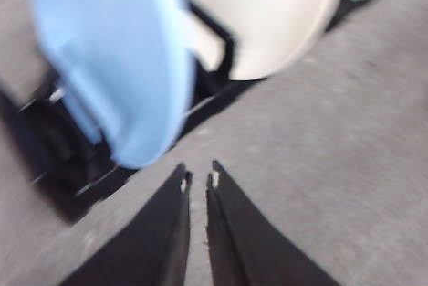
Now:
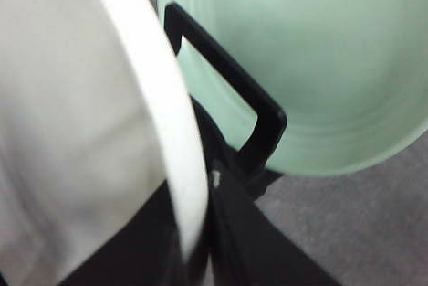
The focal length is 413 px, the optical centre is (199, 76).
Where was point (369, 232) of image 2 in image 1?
[412, 31]
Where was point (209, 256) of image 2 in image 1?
on the gripper
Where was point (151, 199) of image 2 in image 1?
on the gripper
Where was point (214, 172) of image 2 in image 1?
on the gripper
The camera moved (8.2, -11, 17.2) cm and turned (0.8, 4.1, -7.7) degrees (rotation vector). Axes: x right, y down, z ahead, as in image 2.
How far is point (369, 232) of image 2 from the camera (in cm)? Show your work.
Match in image 1: (412, 31)
Lens distortion: small
Corrected for the turn = (412, 31) rotated by (-0.8, -4.1, 7.7) degrees = (379, 64)
Disparity in y = 64 - 232 = -168 px
Pixels from centre = 64 - 76 = -12 px
Depth = (focal length · move down - pixels from centre · move ahead) / disparity = (413 · (-11) - (-12) · 17.2) / (-168) = (-4543 - (-206.4)) / (-168) = -4336.6 / (-168) = 25.8 cm
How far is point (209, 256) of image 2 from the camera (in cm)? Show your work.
Match in image 1: it moves with the camera, so can't triangulate
Estimated depth ≈ 10.3 cm
